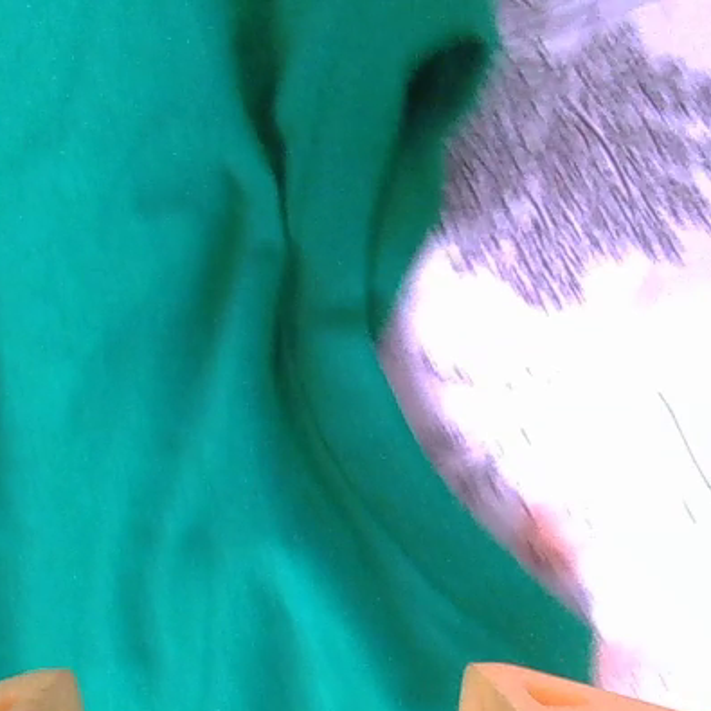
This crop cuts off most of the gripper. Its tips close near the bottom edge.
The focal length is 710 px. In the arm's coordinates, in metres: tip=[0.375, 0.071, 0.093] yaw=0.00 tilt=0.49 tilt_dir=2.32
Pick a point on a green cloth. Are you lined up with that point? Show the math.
Green cloth: at (44, 270)
Spot straight below the gripper: (376, 557)
Offset right in the picture ≈ -0.086 m
Offset up in the picture ≈ 0.071 m
Picture right, in the arm's axes = (cos(yaw), sin(yaw)) = (cos(0.00), sin(0.00)) = (1.000, 0.000)
Picture up, in the arm's axes = (-sin(yaw), cos(yaw)) = (0.000, 1.000)
Move = offset right × picture right + offset up × picture up = -0.086 × (1.000, 0.000) + 0.071 × (0.000, 1.000) = (-0.086, 0.071) m
Goal = tip + move = (0.375, 0.071) + (-0.086, 0.071) = (0.289, 0.142) m
Length of the move = √((-0.086)² + 0.071²) = 0.112 m
Lined up (within 0.02 m)? 0.112 ≥ 0.02, so no
